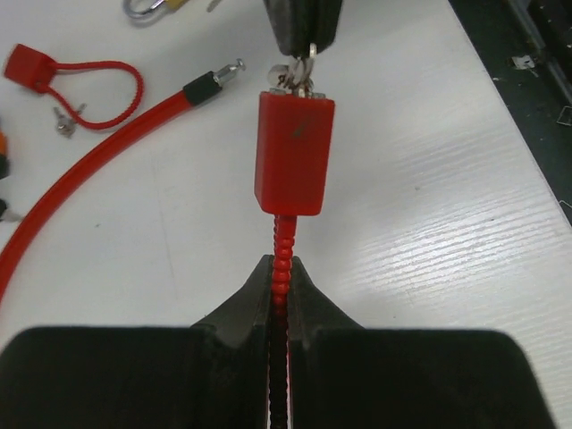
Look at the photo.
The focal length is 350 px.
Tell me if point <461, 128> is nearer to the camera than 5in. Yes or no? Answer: No
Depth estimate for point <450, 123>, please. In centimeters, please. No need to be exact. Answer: Roughly 22cm
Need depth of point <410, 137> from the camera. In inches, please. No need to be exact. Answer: Roughly 9in
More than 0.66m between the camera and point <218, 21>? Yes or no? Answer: No
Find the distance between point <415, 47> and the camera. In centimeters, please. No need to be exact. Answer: Roughly 23cm
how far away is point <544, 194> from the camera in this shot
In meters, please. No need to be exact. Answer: Roughly 0.20m
